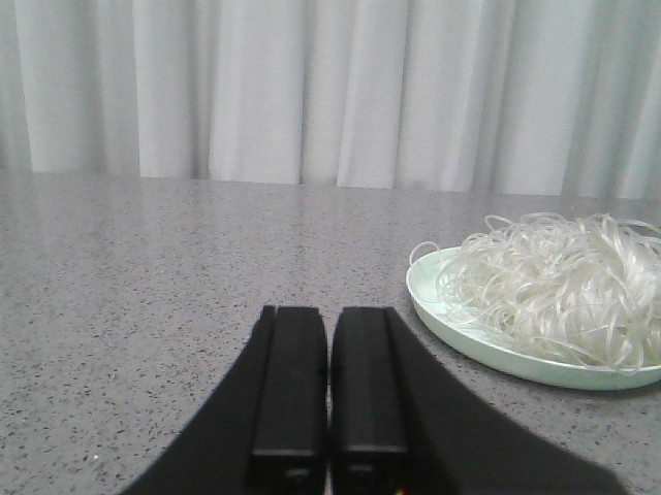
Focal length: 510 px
Question: Is point (494, 376) nearer the camera than point (378, 63) is? (yes/no)
Answer: yes

Question: Between point (136, 36) and point (511, 321), which is at greater depth?
Answer: The more distant is point (136, 36).

Question: distance camera point (247, 192)
Answer: Roughly 66.2 centimeters from the viewpoint.

Question: Say the depth of point (3, 456).
Answer: About 21.6 centimeters from the camera.

Question: i need the depth for point (631, 244)
Answer: Approximately 29.0 centimeters.

Question: how far point (247, 192) from point (511, 321)
Answer: My estimate is 42.9 centimeters.

